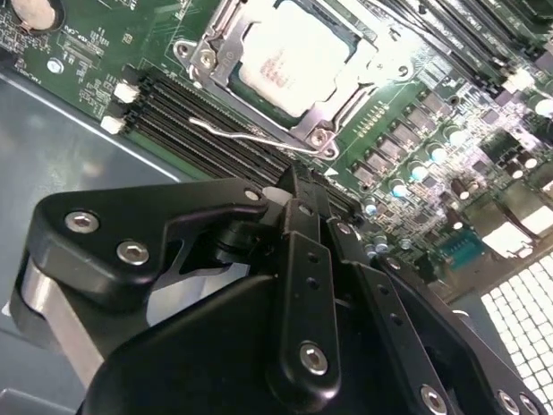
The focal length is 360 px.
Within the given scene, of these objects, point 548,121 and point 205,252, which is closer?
point 205,252

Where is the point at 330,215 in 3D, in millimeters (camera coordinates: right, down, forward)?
(20, 3, 132)

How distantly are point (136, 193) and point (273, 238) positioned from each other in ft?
0.15

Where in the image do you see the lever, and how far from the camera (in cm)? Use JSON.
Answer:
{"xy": [259, 139], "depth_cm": 19.7}

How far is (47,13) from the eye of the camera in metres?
0.16

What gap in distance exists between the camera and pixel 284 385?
0.192 feet

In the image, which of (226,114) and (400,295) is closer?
(400,295)

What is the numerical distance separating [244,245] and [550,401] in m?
0.15

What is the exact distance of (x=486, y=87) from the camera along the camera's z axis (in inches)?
6.35

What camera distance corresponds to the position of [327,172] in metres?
0.21

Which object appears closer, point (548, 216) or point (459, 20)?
point (459, 20)

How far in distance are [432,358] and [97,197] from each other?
0.10m

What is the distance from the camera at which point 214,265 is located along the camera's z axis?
0.11 m

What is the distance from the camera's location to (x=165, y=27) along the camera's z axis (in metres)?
0.17

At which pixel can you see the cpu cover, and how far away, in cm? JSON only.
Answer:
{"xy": [227, 58], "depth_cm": 16.9}

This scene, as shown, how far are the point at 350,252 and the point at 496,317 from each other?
13.4cm

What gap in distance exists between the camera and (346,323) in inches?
3.37

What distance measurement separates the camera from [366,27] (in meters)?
0.16

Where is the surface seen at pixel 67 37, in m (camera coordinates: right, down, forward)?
(-0.104, -0.085, 0.175)
